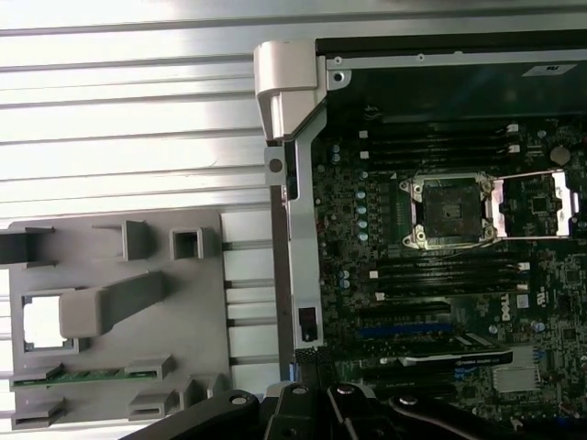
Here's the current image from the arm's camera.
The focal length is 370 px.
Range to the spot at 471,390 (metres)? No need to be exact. 0.36 m
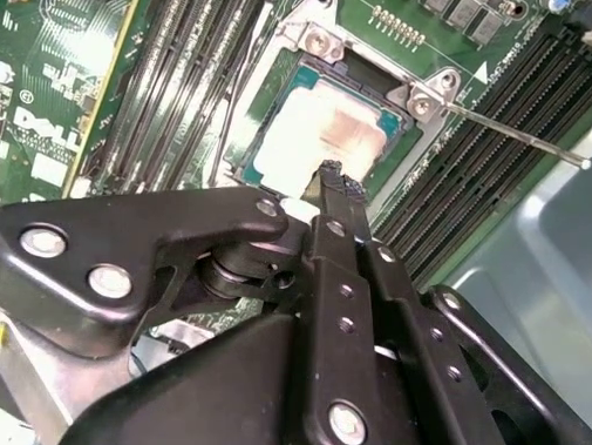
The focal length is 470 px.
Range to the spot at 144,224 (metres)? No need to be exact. 0.09 m
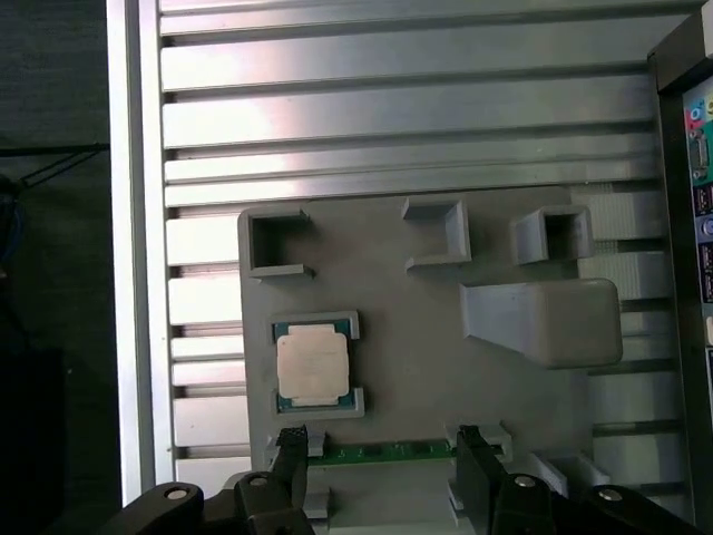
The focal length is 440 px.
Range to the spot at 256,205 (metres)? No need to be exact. 0.30 m
